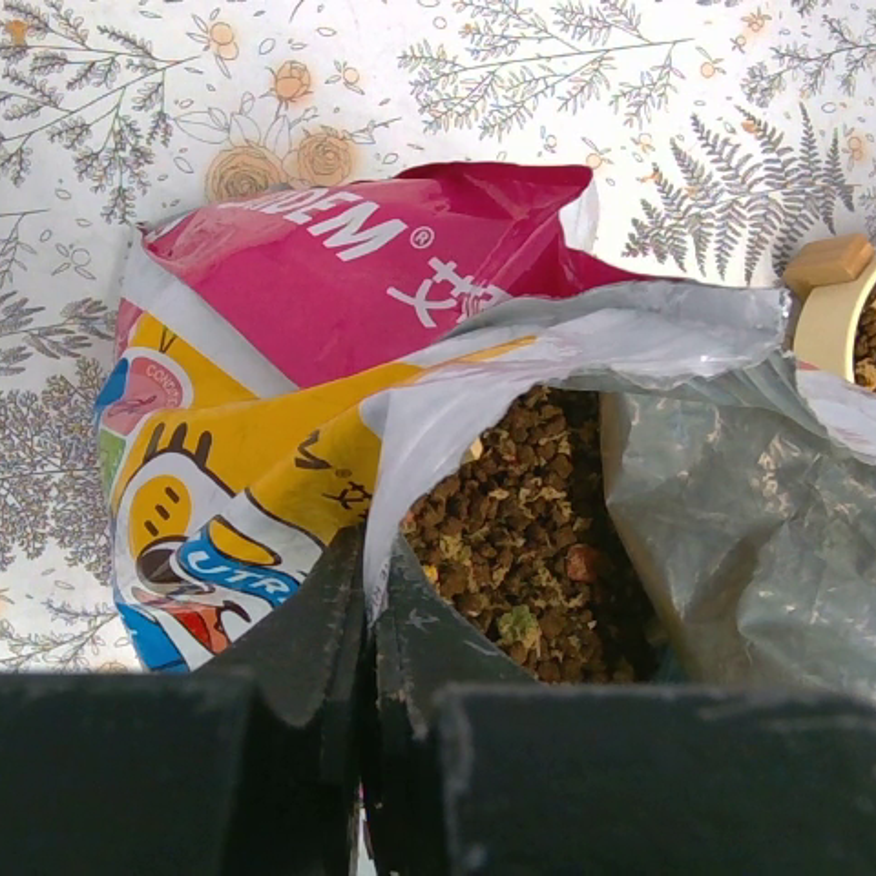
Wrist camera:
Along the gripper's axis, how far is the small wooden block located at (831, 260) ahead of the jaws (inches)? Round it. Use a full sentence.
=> For the fingertips to be even with the small wooden block located at (831, 260), the arm must advance 10 inches.
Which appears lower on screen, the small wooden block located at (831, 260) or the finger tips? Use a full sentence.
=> In the photo, the finger tips appear lower than the small wooden block located at (831, 260).
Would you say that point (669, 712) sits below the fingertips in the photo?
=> Yes.
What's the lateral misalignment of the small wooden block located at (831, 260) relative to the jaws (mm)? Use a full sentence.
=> The TCP must translate sideways to align with the small wooden block located at (831, 260), by 243 millimetres right.
